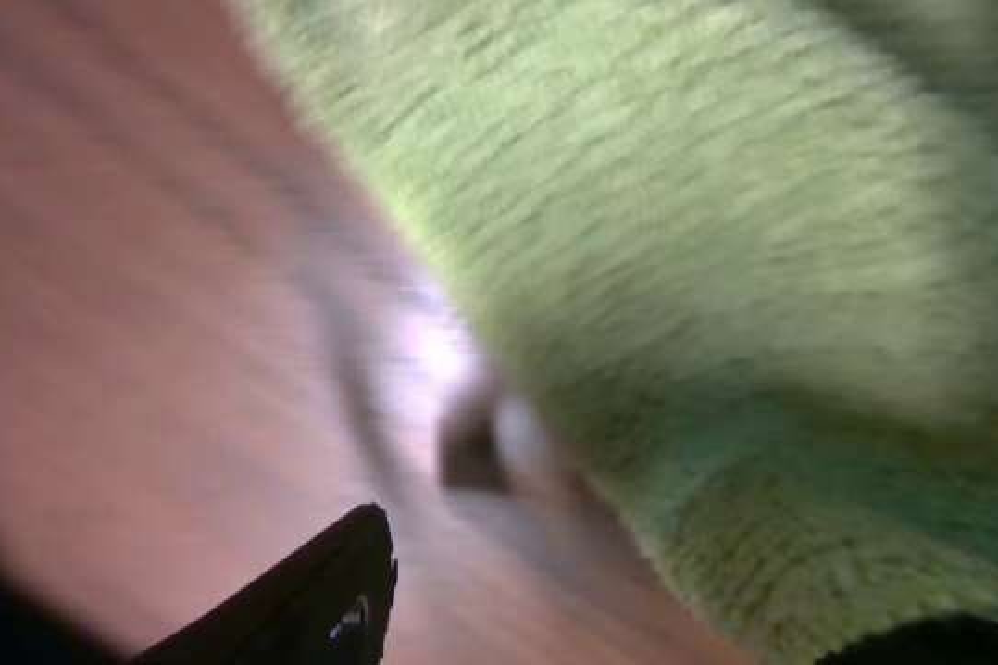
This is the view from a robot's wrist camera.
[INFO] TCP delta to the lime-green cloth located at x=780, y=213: Right 1 inch, up 2 inches, forward 1 inch.
